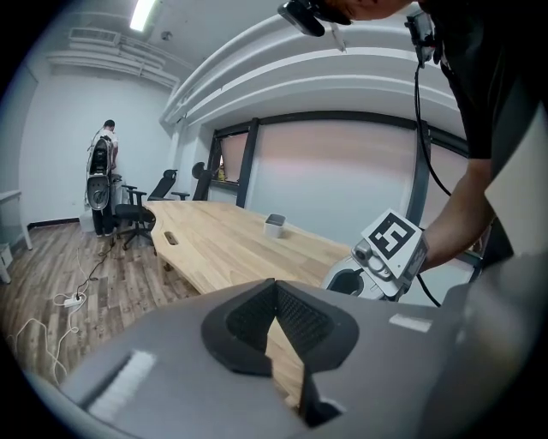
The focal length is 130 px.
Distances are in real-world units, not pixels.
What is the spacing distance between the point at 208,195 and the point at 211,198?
130 mm

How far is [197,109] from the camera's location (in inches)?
58.60

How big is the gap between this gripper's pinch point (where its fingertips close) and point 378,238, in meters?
0.150

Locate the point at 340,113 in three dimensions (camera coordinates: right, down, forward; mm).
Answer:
(615, -954, 915)

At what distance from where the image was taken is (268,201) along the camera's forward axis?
147.1 cm

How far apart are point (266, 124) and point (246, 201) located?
1.004 meters

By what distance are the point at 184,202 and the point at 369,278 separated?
118.2 centimetres

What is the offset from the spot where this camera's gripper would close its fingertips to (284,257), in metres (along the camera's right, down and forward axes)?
(0.033, 0.090, 0.337)

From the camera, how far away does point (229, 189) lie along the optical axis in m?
1.792

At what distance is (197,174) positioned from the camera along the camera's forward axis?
43.71 inches

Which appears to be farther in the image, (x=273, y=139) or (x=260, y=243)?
(x=273, y=139)

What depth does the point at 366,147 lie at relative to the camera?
87.9cm

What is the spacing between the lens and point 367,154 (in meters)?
0.886

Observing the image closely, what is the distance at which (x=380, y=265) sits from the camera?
0.145 metres

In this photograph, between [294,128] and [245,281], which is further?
[294,128]

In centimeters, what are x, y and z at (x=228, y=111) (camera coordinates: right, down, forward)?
(-55.0, -130.4, 126.8)

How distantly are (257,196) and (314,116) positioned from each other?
1083 millimetres

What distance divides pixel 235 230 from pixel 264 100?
4.131 ft

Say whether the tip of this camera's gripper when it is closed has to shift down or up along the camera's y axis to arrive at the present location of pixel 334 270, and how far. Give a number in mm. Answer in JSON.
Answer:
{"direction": "down", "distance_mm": 43}

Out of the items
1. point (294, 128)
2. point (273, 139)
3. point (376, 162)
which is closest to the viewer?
point (376, 162)

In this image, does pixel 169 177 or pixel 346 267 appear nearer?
pixel 346 267

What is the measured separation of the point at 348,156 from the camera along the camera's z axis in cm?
97.4

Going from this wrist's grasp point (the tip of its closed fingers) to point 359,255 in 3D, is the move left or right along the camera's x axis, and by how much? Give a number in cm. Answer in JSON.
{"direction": "right", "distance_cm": 12.7}

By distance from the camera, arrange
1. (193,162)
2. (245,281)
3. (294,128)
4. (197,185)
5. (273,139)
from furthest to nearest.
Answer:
(193,162), (273,139), (294,128), (197,185), (245,281)

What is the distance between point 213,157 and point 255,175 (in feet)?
3.371

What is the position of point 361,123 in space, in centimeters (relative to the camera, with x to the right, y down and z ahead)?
(78.8, -83.5, 86.5)

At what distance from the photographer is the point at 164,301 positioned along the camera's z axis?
74.6cm
